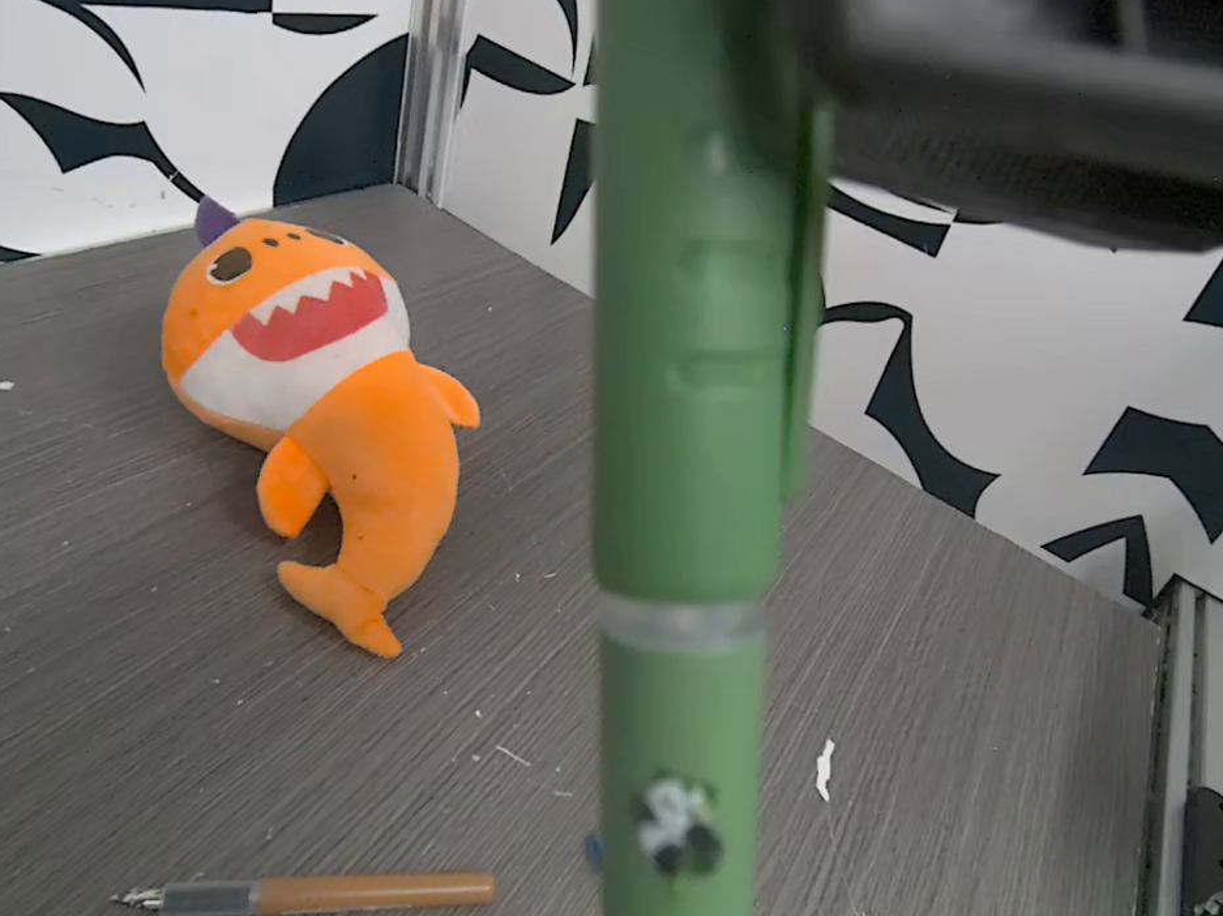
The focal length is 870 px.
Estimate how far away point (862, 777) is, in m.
0.42
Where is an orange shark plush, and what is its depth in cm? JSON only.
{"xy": [293, 364], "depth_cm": 42.2}
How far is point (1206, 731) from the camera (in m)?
0.53
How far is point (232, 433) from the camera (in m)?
0.44
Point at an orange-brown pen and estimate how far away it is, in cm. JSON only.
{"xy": [397, 891], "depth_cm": 31.2}
